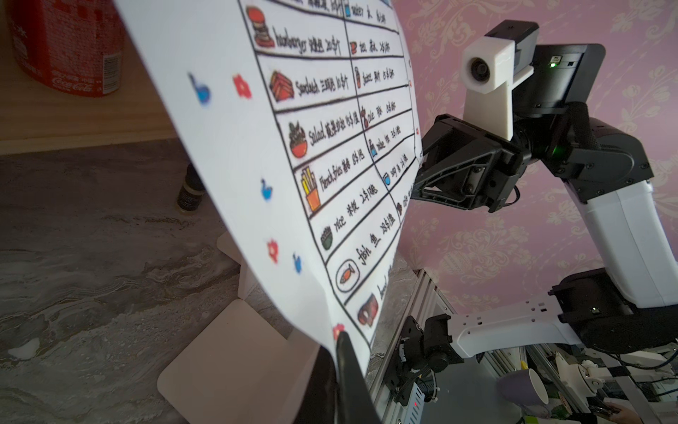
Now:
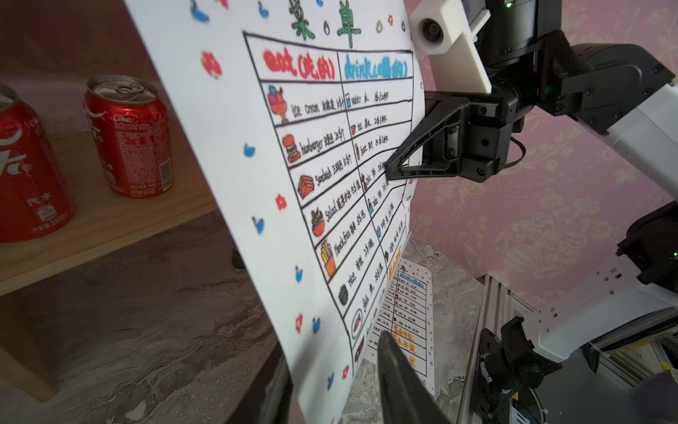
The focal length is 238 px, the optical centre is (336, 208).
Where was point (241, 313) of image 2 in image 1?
[179, 259]
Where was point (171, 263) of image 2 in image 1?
[96, 182]
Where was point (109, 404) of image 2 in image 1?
out of view
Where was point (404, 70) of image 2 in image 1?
moved
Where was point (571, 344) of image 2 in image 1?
[481, 347]
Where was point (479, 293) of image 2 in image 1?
[412, 284]
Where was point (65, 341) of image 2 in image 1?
out of view
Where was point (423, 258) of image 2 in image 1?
hidden
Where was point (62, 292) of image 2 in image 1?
out of view
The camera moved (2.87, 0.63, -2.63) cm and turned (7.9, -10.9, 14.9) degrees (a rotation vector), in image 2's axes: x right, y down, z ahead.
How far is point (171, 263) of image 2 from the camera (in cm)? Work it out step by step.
Match in image 1: (96, 182)
Lens distortion: small
With the camera's turn undone = (96, 182) rotated by (-7.9, 10.9, -14.9) degrees = (176, 265)
Parallax in x = 176 - 171 = 5 px, too small to triangulate
Depth ~ 46.3 cm
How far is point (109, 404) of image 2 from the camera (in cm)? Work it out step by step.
Match in image 1: out of view, so can't triangulate
Depth ~ 30.9 cm
